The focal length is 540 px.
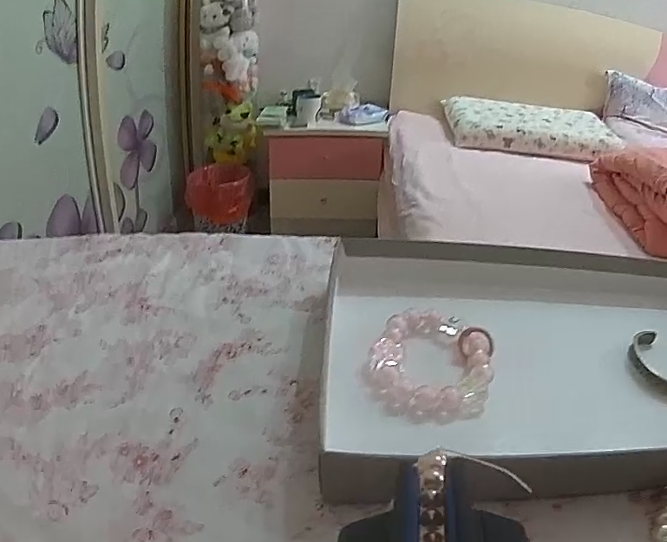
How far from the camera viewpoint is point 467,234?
1197 mm

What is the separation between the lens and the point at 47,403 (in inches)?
11.06

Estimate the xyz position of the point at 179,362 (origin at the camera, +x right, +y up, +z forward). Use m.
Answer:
(-0.096, -0.053, 0.316)

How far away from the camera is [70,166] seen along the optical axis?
4.425 feet

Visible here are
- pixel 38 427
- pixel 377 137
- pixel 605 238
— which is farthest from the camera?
pixel 377 137

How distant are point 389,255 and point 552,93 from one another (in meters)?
2.034

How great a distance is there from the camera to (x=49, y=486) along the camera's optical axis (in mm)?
228

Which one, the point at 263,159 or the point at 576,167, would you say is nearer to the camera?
the point at 576,167

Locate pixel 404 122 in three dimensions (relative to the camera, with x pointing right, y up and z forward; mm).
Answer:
(259, 581, 2014)

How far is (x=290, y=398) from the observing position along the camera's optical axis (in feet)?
0.945

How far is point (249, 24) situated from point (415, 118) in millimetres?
771

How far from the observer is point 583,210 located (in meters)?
1.379

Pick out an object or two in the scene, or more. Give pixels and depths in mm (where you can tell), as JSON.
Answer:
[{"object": "shallow grey rectangular cardboard tray", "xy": [590, 471], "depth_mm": 207}, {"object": "chunky pink bead bracelet", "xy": [429, 377]}, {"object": "pink floral sheet", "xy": [43, 475], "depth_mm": 234}]

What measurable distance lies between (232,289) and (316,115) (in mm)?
1724

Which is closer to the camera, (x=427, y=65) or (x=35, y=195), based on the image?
(x=35, y=195)

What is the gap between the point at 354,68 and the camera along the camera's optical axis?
215.2 cm

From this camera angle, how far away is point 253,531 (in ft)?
0.694
